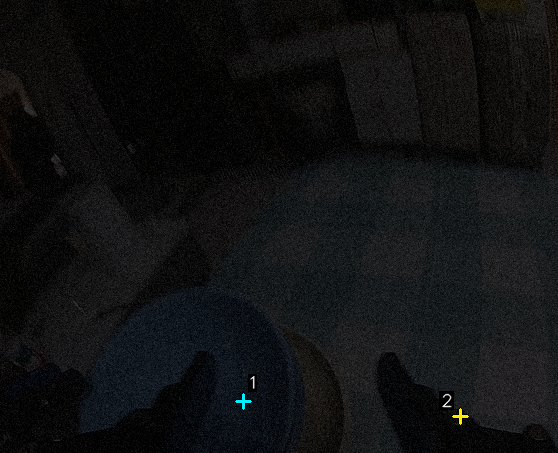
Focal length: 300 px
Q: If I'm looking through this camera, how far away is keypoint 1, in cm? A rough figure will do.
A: 19
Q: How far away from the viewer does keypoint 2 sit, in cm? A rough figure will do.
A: 6
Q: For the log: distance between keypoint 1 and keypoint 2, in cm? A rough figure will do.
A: 17
